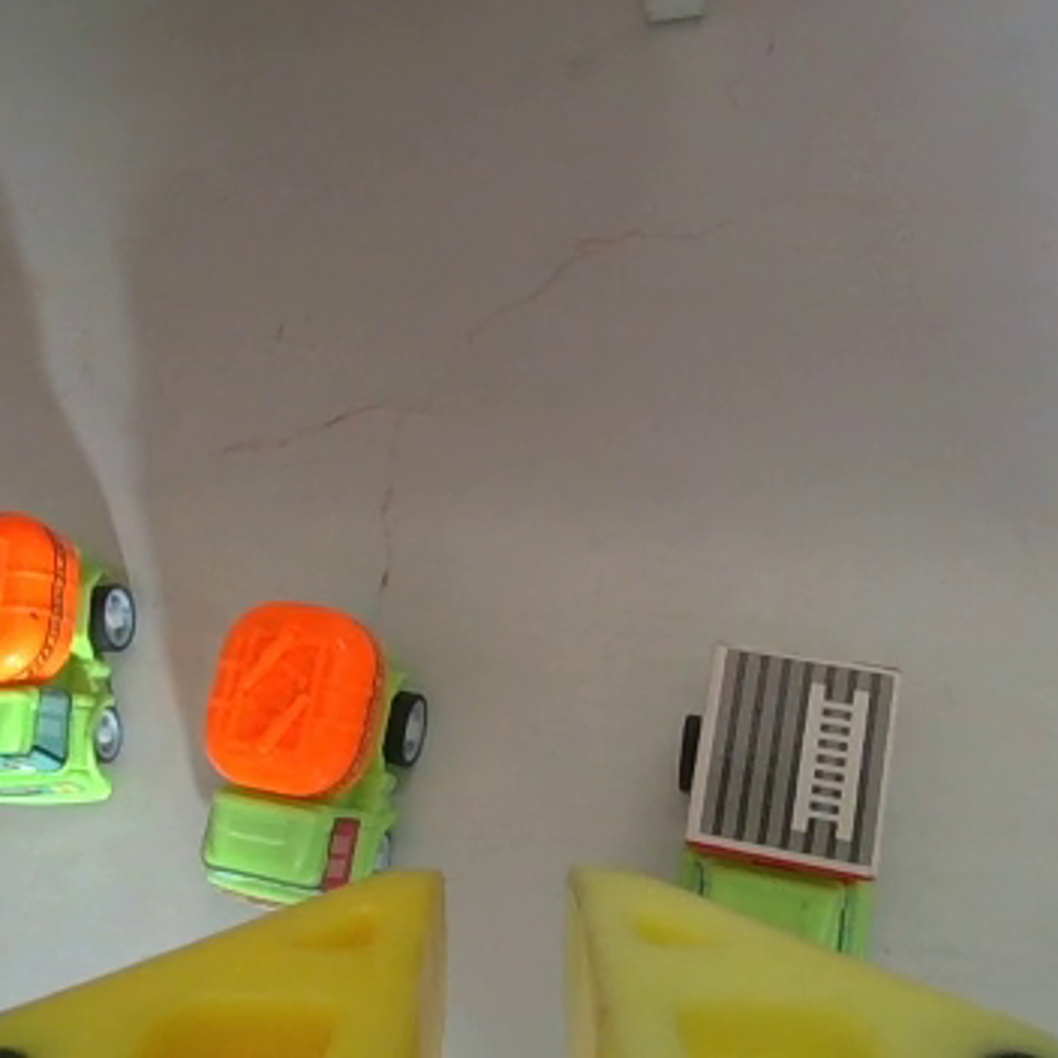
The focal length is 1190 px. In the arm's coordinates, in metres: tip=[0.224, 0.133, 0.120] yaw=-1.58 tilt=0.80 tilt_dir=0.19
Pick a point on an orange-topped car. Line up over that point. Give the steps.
Orange-topped car: at (311, 731)
Where the gripper would land: (634, 907)
Gap right in the picture ~ -0.045 m
Gap up in the picture ~ 0.026 m
Picture right, in the arm's axes = (cos(yaw), sin(yaw)) = (cos(-1.58), sin(-1.58)) = (-0.009, -1.000)
Picture up, in the arm's axes = (-sin(yaw), cos(yaw)) = (1.000, -0.009)
Move = gap right * picture right + gap up * picture up = -0.045 * (-0.009, -1.000) + 0.026 * (1.000, -0.009) = (0.026, 0.045) m
New position = tip + move = (0.224, 0.133) + (0.026, 0.045) = (0.250, 0.178) m
Length of the move = sqrt(0.026**2 + 0.045**2) = 0.052 m
Lined up to begin with (within 0.02 m)? 0.052 >= 0.02, so no
